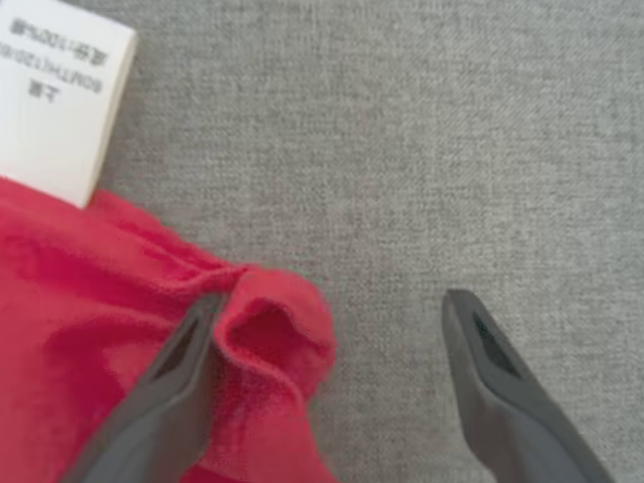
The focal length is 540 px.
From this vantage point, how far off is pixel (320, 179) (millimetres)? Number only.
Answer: 111
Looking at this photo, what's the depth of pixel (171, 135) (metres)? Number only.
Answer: 0.111
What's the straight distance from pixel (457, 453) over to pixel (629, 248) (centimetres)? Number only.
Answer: 5.9
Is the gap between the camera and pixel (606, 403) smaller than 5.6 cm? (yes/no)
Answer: no
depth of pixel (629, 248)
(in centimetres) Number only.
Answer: 11.3
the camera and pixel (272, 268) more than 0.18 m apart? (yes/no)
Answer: no
